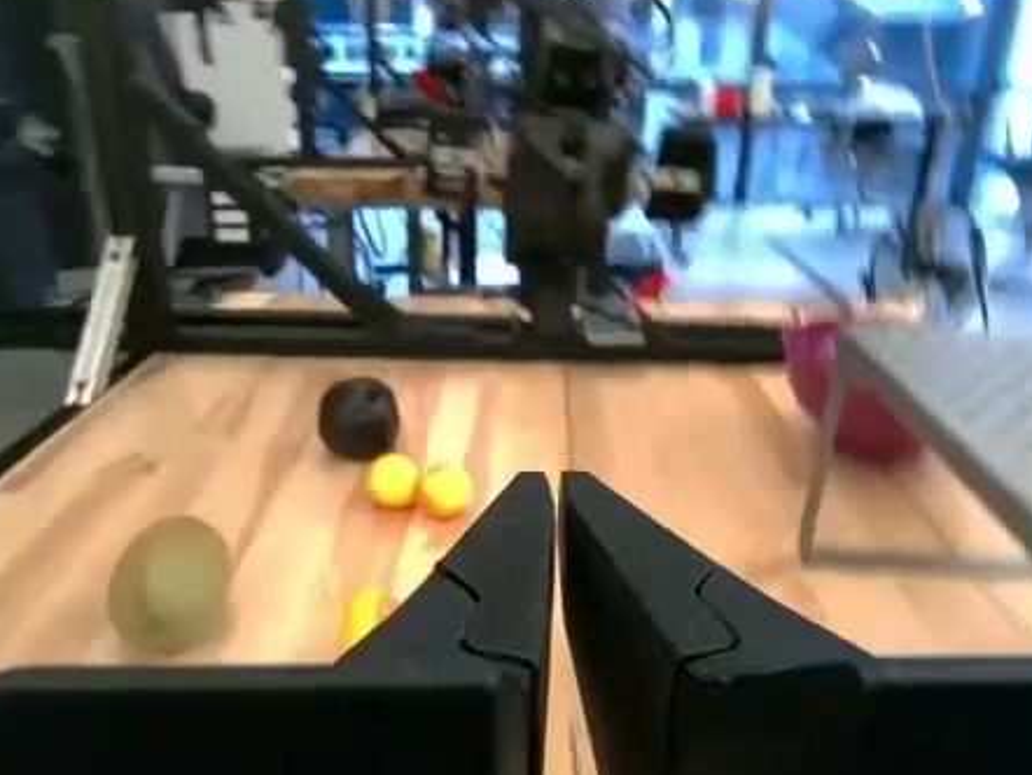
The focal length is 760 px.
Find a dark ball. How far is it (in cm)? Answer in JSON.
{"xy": [358, 402], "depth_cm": 51.5}
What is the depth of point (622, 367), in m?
0.692
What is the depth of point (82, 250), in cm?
87.1
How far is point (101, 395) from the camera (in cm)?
62.3
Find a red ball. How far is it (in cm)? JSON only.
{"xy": [872, 437], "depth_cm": 51.9}
